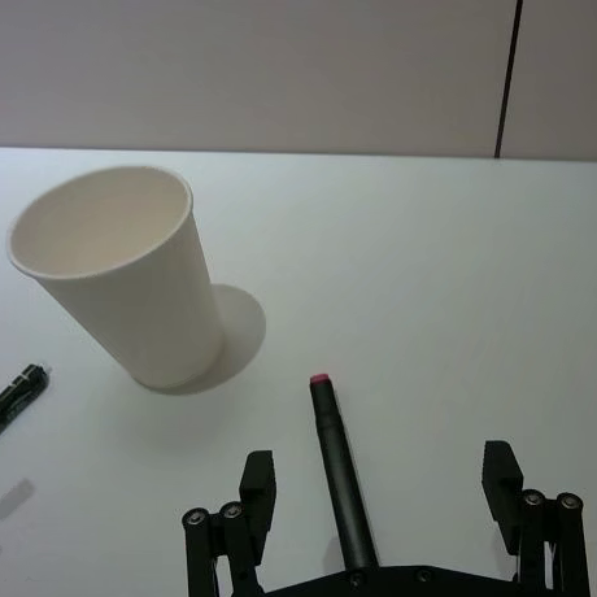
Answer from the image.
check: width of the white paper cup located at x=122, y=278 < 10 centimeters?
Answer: Yes.
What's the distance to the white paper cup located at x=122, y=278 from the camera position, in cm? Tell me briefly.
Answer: The camera is separated from the white paper cup located at x=122, y=278 by 22.8 centimeters.
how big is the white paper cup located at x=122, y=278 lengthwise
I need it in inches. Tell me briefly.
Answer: The real-world length of the white paper cup located at x=122, y=278 comes to approximately 4.9 inches.
